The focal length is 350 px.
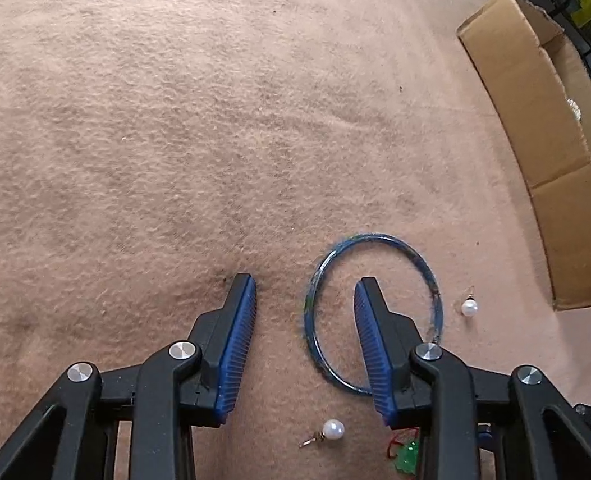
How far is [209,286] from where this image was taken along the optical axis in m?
0.117

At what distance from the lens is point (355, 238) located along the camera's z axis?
14.3 centimetres

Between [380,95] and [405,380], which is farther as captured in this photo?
[380,95]

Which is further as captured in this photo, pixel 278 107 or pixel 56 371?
pixel 278 107

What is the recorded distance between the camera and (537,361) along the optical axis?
7.48 inches

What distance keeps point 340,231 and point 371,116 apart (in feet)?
0.215

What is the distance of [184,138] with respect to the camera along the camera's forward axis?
4.82 inches

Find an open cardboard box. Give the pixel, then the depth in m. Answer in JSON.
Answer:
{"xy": [560, 156], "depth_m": 0.182}

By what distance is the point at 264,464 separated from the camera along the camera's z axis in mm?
110

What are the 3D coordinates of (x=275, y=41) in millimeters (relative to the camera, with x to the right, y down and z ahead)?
(-10, -96, 149)

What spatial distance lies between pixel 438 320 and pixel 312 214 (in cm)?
8.1

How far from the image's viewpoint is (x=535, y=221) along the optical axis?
214mm

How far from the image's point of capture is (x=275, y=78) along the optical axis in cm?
14.5

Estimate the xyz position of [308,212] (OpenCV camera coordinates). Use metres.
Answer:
(0.005, -0.011, 0.138)

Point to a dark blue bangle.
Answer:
(414, 256)

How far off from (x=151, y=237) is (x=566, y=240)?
25.4 centimetres

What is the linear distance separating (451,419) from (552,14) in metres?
1.957

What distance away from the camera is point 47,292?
92 millimetres

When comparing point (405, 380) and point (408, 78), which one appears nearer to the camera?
point (405, 380)
